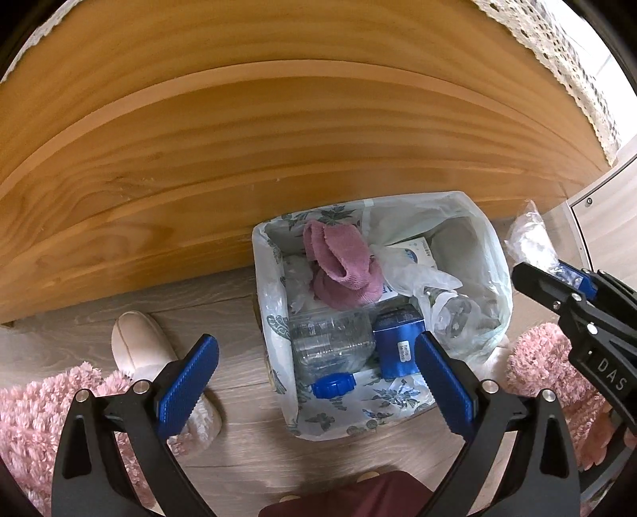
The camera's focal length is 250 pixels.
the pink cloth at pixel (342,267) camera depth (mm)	198
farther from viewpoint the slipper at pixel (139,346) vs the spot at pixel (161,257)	slipper at pixel (139,346)
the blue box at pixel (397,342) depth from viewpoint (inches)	9.8
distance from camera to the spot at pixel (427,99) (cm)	10.9
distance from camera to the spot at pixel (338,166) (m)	0.163
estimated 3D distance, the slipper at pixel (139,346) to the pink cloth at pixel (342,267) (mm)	304
